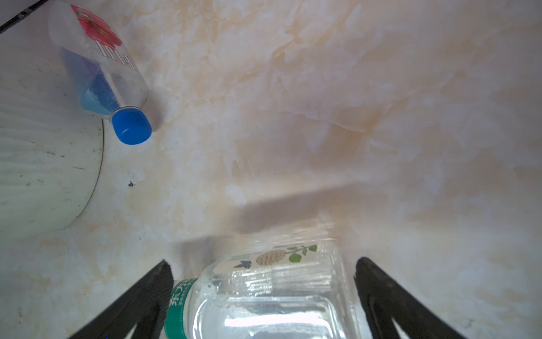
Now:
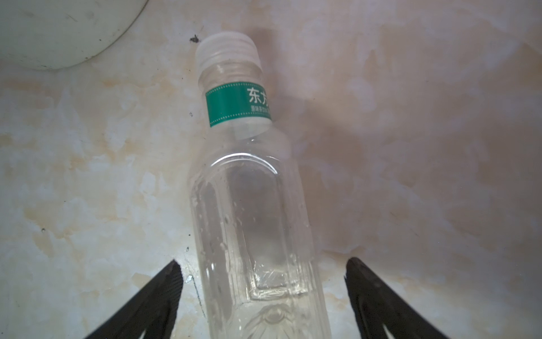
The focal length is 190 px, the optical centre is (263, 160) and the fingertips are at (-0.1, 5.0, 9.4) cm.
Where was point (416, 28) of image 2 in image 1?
[258, 135]
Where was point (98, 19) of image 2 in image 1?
[71, 198]
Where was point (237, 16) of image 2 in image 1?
[150, 161]
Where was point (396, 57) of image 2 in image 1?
[250, 161]
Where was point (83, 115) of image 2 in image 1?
[83, 254]
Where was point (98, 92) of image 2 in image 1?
[87, 236]
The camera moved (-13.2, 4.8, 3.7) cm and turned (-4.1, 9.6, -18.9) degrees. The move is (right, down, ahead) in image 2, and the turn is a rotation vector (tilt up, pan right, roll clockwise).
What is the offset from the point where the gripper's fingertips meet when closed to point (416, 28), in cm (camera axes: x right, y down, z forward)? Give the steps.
In image 1: (258, 135)
Lens distortion: small
With the camera's turn undone = (258, 135) rotated by (4.1, -9.6, 18.9) degrees = (237, 115)
Disparity in x = 237 - 416 = -179 px
Pixels from centre = 237 - 263 = -26 px
Depth = (focal length * move right - pixels from centre * move ahead) / disparity = (190 * (-13.2) - (-26) * 3.7) / (-179) = (-2508 - (-96.2)) / (-179) = -2411.8 / (-179) = 13.5 cm
Right of the camera ≈ 11.0 cm
Down from the camera ≈ -8.8 cm
From the fingertips = (right, down, depth) - fingertips = (11.0, -8.8, 13.5) - (-0.1, 5.0, 9.4) = (11.1, -13.8, 4.1) cm
Between the fingers? no
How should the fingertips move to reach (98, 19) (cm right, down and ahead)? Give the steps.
In image 1: (71, 198)
Lens distortion: small
With the camera's turn undone = (71, 198) rotated by (4.1, -9.6, 18.9) degrees = (-7, 107)
Disparity in x = -7 - 98 = -105 px
Pixels from centre = -7 - 263 = -270 px
Depth = (focal length * move right - pixels from centre * move ahead) / disparity = (190 * (-13.2) - (-270) * 3.7) / (-105) = (-2508 - (-999)) / (-105) = -1509 / (-105) = 14.4 cm
Right of the camera ≈ -12.6 cm
Down from the camera ≈ -10.1 cm
From the fingertips = (right, down, depth) - fingertips = (-12.6, -10.1, 14.4) - (-0.1, 5.0, 9.4) = (-12.5, -15.1, 5.0) cm
Between the fingers? no
